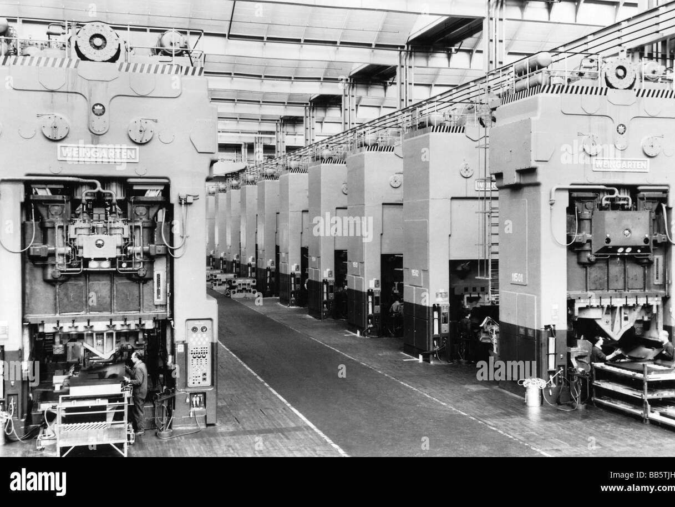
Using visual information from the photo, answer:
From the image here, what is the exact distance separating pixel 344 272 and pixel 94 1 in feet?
34.8

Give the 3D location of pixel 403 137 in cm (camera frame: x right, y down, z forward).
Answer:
(167, -292, 1711)

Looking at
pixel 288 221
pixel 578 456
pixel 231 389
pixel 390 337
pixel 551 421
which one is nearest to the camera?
pixel 578 456

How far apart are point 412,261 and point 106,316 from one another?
7.68 metres

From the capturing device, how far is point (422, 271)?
14884 millimetres

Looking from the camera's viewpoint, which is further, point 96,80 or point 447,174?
point 447,174

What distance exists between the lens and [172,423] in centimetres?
963

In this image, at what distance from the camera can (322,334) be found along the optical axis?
62.3ft

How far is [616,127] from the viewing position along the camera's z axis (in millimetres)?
10879

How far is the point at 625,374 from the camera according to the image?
33.2 ft

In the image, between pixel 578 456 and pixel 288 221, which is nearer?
pixel 578 456

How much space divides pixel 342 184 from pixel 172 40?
11.5 meters

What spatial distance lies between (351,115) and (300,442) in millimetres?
17484

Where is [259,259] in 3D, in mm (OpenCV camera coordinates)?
(-3436, 244, 29793)

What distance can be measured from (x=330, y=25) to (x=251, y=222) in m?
13.1

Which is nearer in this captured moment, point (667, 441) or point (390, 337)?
point (667, 441)

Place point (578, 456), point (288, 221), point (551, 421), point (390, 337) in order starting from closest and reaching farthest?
point (578, 456) < point (551, 421) < point (390, 337) < point (288, 221)

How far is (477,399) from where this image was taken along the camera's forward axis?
11451 millimetres

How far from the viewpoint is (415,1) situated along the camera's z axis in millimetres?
16673

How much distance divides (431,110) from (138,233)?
1304 cm

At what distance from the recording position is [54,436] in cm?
876

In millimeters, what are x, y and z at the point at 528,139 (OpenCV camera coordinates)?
(3029, -1800, 10695)

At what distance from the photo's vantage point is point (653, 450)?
8.55 m
